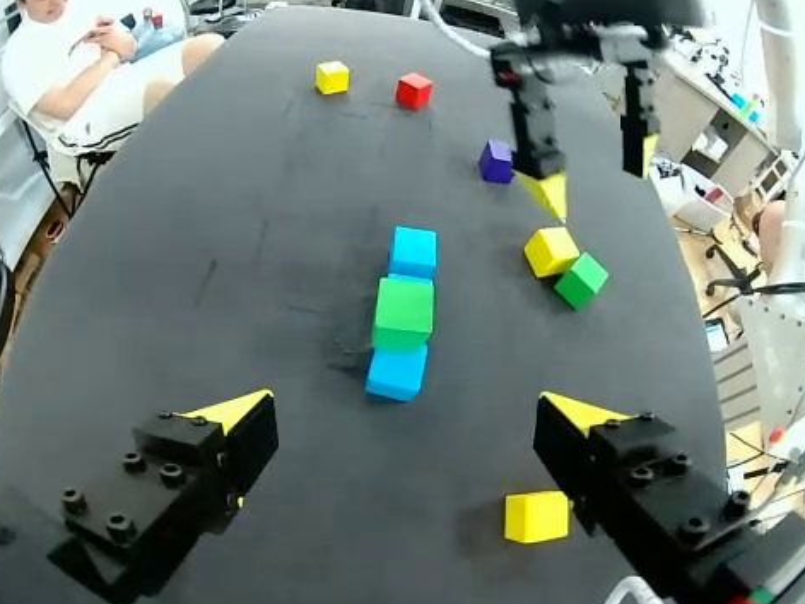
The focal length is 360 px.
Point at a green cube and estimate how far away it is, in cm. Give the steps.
Pixel: (405, 302)
Edges: (377, 312), (433, 318)
Span in the image = √((433 - 377)² + (318 - 312)²) = 56 px
Actual span ≈ 3.0 cm
Depth = focal length · actual span / span in the image = 360 · 3.0 / 56 = 19.3 cm
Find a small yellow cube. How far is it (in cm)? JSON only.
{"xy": [552, 250], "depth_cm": 27.3}
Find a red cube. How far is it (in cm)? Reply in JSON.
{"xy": [416, 88], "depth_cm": 37.5}
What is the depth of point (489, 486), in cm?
19.6
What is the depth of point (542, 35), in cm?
15.2
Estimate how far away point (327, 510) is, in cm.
17.4
